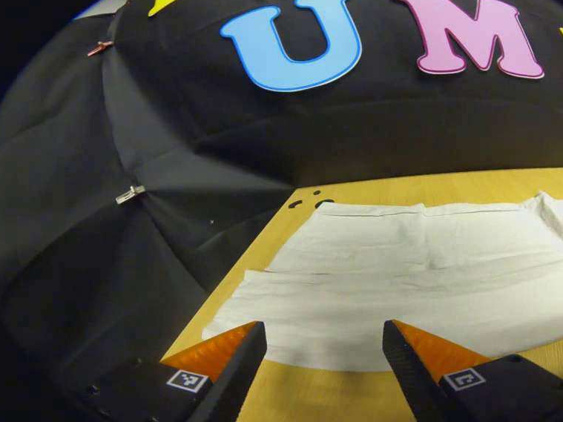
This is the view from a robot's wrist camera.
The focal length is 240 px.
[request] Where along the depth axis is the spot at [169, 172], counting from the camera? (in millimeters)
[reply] approximately 655 millimeters
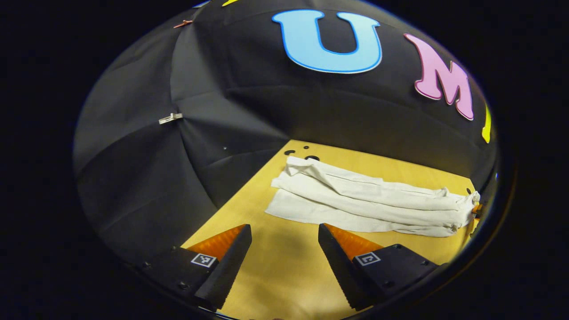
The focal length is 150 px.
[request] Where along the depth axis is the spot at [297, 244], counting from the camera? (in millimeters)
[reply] approximately 235 millimeters
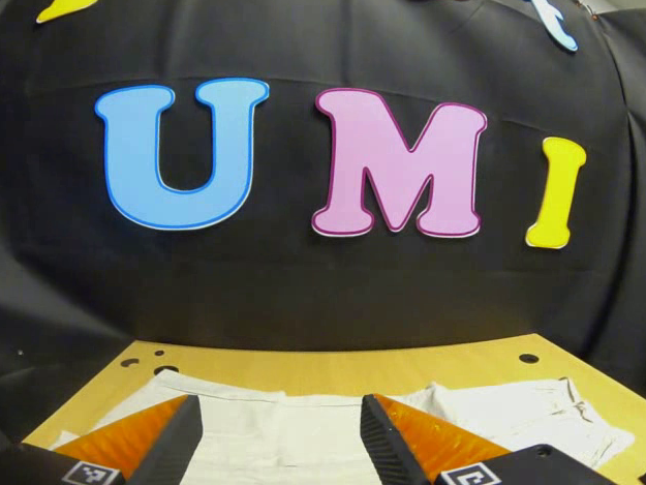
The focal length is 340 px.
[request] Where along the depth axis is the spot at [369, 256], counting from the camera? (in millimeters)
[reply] approximately 586 millimeters
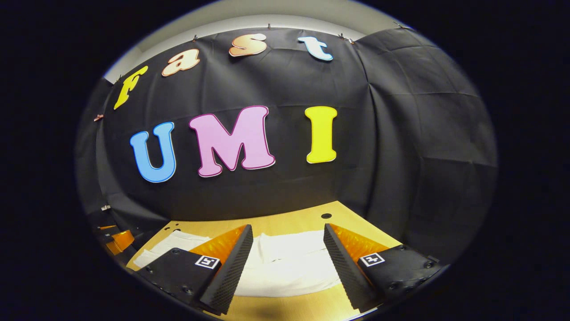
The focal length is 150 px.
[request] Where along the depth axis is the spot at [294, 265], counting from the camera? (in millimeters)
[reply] approximately 326 millimeters
